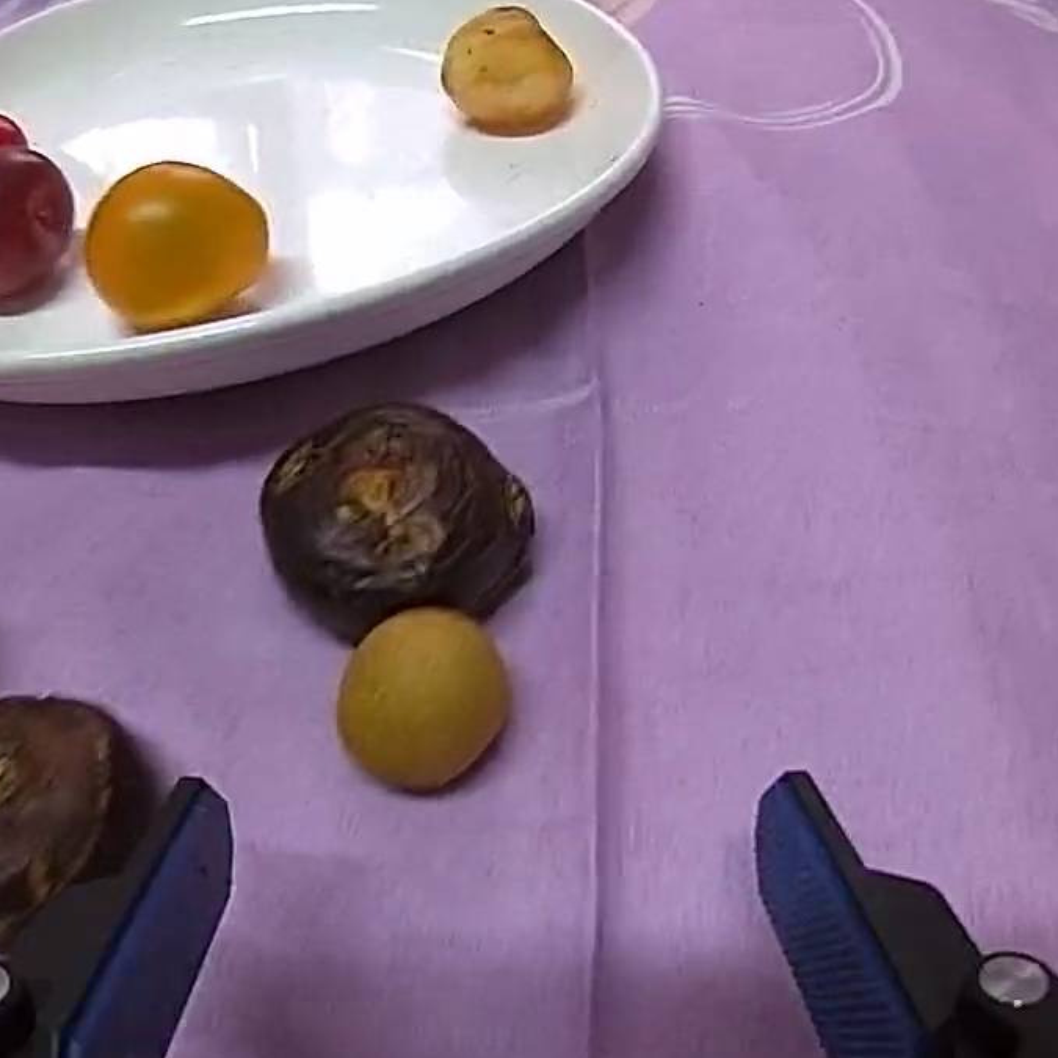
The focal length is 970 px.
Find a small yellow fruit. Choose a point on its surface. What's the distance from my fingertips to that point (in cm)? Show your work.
Where the fingertips would meet: pixel (509, 812), depth ≈ 12.9 cm
Small yellow fruit: pixel (420, 693), depth ≈ 13.7 cm
Forward = object depth - fingertip depth = 13.7 - 12.9 = 0.8 cm
Right of the fingertips ≈ -1.3 cm
Down from the fingertips ≈ -1.5 cm
Distance = √(forward² + right² + down²) = √(0.8² + (-1.3)² + (-1.5)²) = 2.1 cm
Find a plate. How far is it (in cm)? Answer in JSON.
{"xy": [298, 77], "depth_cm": 30.1}
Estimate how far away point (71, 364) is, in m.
0.162
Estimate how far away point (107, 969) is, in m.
0.078
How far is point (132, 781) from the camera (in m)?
0.133
